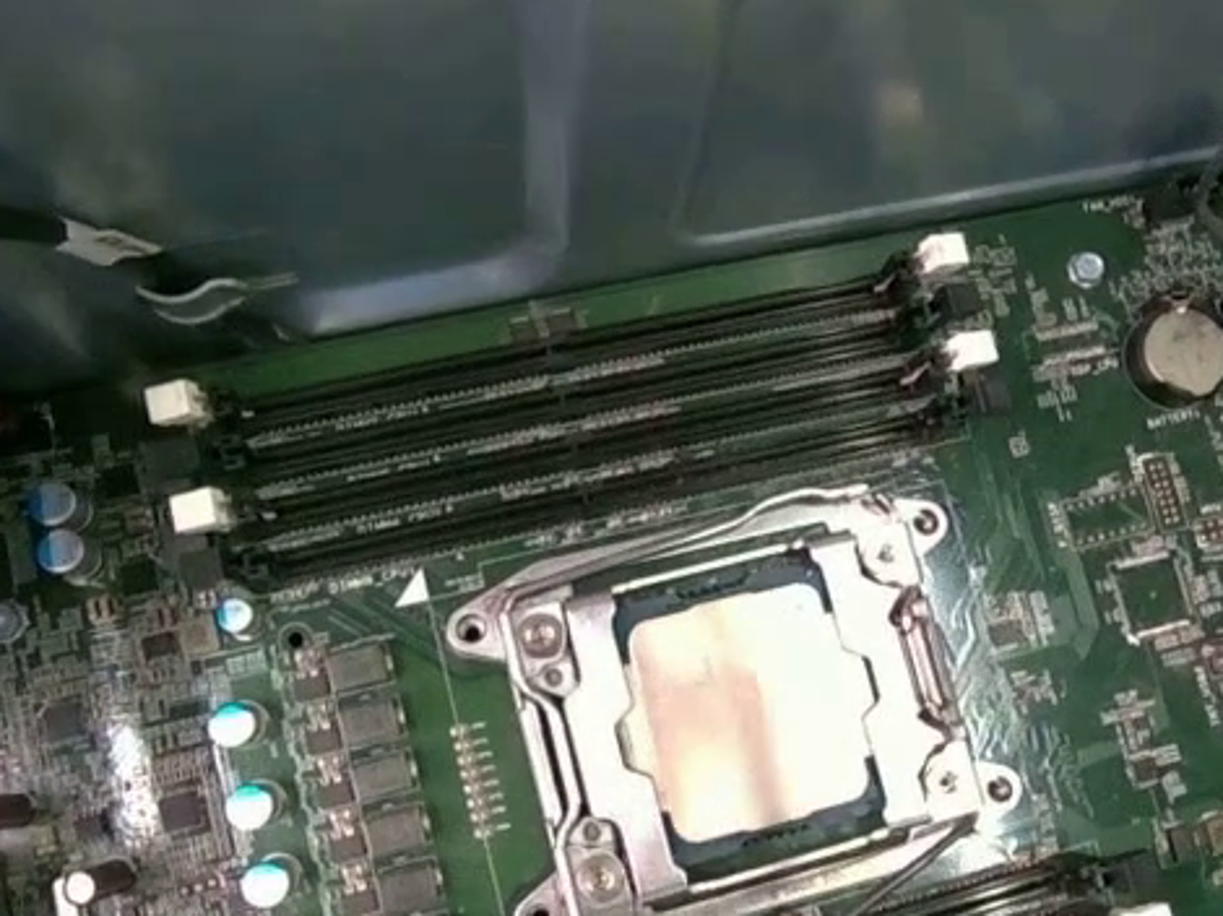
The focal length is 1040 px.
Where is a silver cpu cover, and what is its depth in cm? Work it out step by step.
Location: (740, 677)
Endpoints: (534, 770), (949, 660)
Apparent size = sqrt((949 - 534)^2 + (770 - 660)^2) = 429 px
Real size: about 8.4 cm
Depth = focal length * real size / apparent size = 1040 * 8.4 / 429 = 20.4 cm
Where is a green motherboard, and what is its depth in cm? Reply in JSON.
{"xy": [584, 631], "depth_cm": 19.5}
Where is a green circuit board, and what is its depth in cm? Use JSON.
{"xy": [1128, 573], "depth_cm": 21.8}
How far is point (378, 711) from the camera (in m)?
0.188
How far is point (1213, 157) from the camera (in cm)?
20.9
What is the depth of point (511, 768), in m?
0.196
